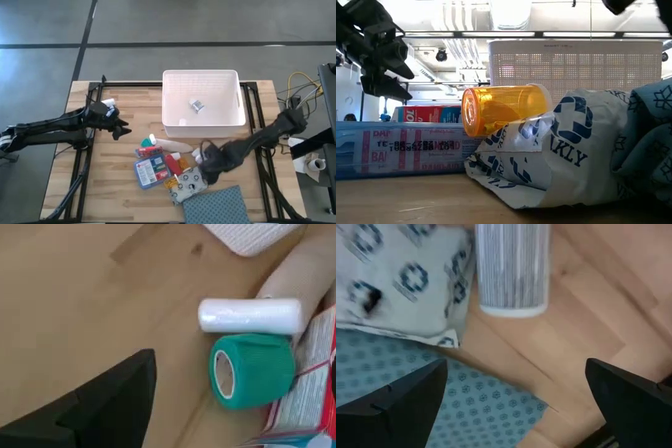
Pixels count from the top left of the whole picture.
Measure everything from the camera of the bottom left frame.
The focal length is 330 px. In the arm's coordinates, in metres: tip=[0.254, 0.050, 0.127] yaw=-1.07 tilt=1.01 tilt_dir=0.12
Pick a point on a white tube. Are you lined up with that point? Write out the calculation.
White tube: at (249, 314)
Spot straight below the gripper: (129, 430)
Error right in the picture ≈ 0.062 m
Error up in the picture ≈ 0.078 m
Picture right, in the arm's axes = (cos(yaw), sin(yaw)) = (cos(-1.07), sin(-1.07)) = (0.480, -0.877)
Picture up, in the arm's axes = (-sin(yaw), cos(yaw)) = (0.877, 0.480)
Move = error right × picture right + error up × picture up = 0.062 × (0.480, -0.877) + 0.078 × (0.877, 0.480) = (0.098, -0.017) m
New position = tip + move = (0.254, 0.050) + (0.098, -0.017) = (0.352, 0.033) m
Length of the move = √(0.098² + (-0.017)²) = 0.099 m
Lined up (within 0.02 m)? 0.099 ≥ 0.02, so no
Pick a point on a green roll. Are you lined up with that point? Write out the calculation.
Green roll: at (253, 372)
Spot straight below the gripper: (129, 430)
Error right in the picture ≈ 0.066 m
Error up in the picture ≈ 0.036 m
Picture right, in the arm's axes = (cos(yaw), sin(yaw)) = (cos(-1.07), sin(-1.07)) = (0.480, -0.877)
Picture up, in the arm's axes = (-sin(yaw), cos(yaw)) = (0.877, 0.480)
Move = error right × picture right + error up × picture up = 0.066 × (0.480, -0.877) + 0.036 × (0.877, 0.480) = (0.063, -0.041) m
New position = tip + move = (0.254, 0.050) + (0.063, -0.041) = (0.317, 0.009) m
Length of the move = √(0.063² + (-0.041)²) = 0.075 m
Lined up (within 0.02 m)? 0.075 ≥ 0.02, so no
